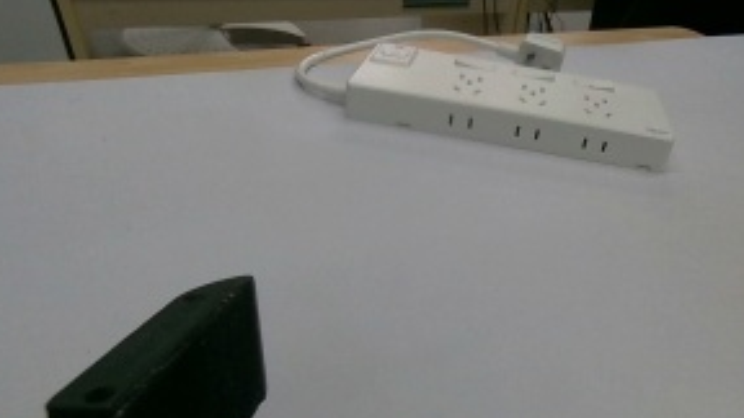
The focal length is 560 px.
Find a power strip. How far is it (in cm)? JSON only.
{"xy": [463, 96], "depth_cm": 36.5}
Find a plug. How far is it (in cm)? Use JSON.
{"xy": [541, 47], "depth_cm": 43.8}
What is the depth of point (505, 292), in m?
0.26
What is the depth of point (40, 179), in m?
0.29
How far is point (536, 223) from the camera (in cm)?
30.6
